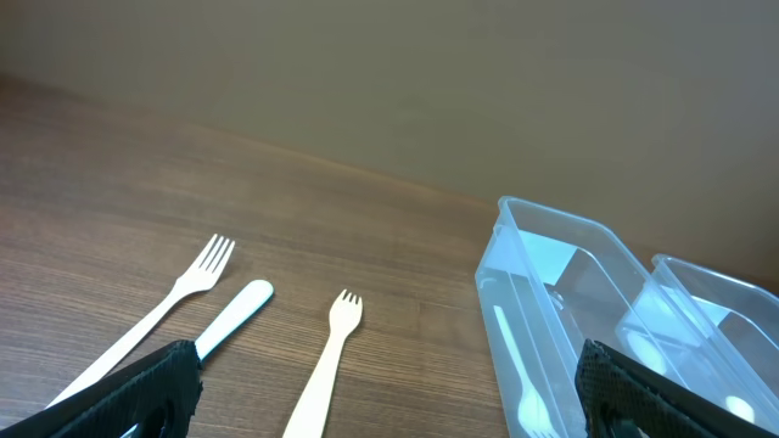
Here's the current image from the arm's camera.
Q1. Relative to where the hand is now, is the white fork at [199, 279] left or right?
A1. Left, judging by the image.

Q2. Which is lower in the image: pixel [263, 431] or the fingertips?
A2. In the image, pixel [263, 431] appears lower than the fingertips.

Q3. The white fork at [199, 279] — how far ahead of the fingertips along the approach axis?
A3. 20.3 centimeters along the approach axis.

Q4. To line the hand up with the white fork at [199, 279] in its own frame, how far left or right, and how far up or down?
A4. Shift 15.9 centimeters to the left and 11.7 centimeters down.

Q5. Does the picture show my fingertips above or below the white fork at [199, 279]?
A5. In the picture, the fingertips are below the white fork at [199, 279].

